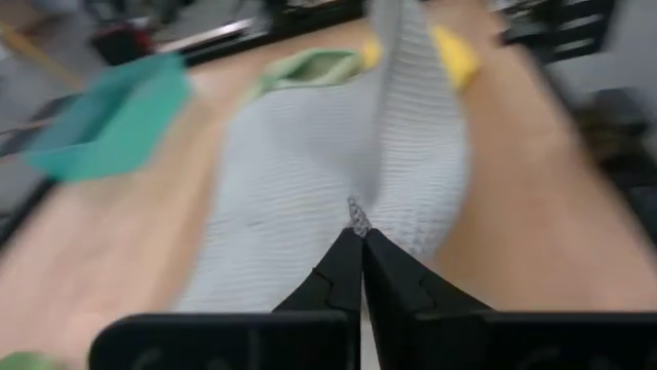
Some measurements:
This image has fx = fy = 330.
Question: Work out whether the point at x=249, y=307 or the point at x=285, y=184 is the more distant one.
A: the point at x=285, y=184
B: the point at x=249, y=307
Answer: A

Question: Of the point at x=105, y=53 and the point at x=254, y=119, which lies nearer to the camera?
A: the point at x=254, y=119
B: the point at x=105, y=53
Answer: A

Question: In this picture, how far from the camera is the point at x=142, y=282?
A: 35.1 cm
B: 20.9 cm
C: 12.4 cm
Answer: A

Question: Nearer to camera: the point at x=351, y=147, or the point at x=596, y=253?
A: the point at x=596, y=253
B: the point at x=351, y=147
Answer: A

